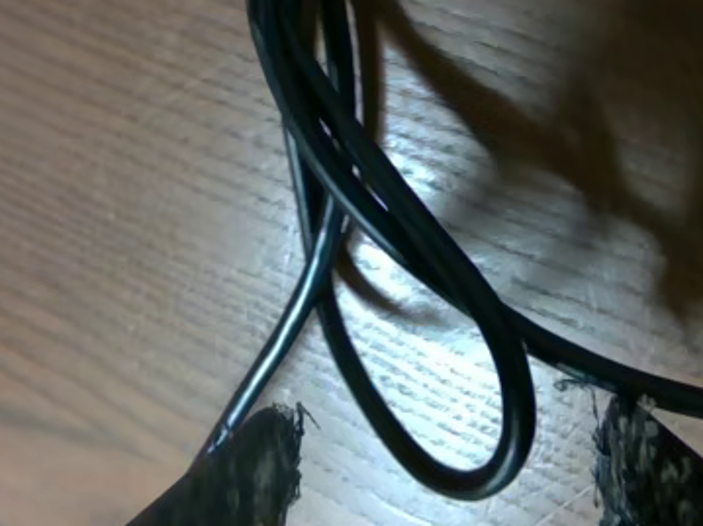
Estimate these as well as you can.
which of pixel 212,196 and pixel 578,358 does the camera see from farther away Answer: Pixel 212,196 is farther.
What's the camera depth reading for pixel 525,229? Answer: 109 mm.
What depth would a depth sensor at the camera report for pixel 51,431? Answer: Roughly 191 mm from the viewpoint.
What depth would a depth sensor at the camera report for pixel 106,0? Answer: The camera is 124 mm from pixel 106,0.
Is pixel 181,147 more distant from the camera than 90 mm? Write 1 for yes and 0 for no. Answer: 1
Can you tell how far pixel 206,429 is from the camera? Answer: It's about 165 mm away.
